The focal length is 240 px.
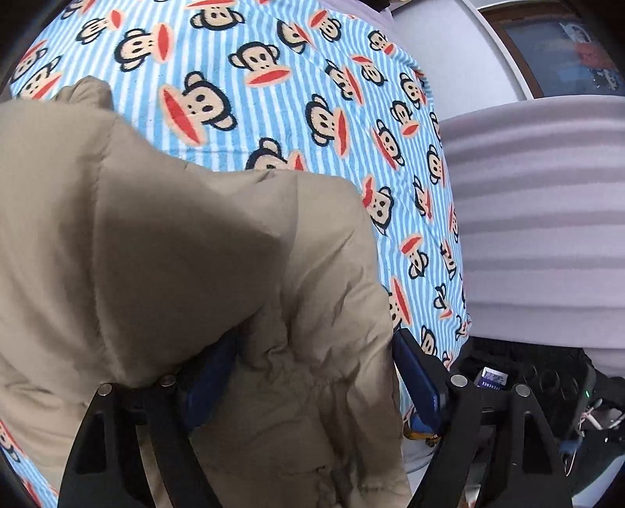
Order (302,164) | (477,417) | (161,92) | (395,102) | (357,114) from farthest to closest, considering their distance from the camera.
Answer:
(395,102)
(357,114)
(302,164)
(161,92)
(477,417)

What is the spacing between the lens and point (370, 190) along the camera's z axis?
0.307 meters

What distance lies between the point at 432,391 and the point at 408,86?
0.546 metres

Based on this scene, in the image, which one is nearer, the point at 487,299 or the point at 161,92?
the point at 161,92

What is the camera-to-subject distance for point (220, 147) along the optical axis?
19.1 cm

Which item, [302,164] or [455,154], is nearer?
[302,164]

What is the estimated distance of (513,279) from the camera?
2.131 ft

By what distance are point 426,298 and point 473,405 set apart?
13.66 inches

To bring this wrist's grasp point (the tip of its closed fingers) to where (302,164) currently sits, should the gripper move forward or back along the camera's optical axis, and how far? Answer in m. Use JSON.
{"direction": "forward", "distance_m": 0.114}

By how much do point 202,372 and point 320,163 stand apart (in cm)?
24.6

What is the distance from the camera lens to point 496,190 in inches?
25.70

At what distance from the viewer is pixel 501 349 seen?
2.208 feet

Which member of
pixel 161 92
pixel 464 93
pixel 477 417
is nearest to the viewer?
pixel 477 417

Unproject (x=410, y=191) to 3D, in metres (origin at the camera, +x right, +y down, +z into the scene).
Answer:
(0.158, -0.126, 0.364)

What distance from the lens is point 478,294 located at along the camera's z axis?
0.783 metres

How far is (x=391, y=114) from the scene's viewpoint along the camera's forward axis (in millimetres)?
348

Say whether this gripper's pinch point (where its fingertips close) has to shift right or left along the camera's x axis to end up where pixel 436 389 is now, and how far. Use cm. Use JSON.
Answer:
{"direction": "right", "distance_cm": 4.2}

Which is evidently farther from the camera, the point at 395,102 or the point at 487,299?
the point at 487,299

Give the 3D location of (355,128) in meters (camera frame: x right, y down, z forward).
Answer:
(0.057, -0.193, 0.295)

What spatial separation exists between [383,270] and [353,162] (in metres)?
0.151

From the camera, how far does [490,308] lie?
0.737 m

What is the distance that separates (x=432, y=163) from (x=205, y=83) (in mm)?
426

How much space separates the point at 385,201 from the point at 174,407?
0.336 meters

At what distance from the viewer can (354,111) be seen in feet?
0.965

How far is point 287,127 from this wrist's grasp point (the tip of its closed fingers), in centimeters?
21.6

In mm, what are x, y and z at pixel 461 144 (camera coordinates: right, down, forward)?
(550, -460, 699)

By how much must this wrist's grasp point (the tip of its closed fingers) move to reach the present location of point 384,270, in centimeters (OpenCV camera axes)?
(9.6, -3.0, 19.4)
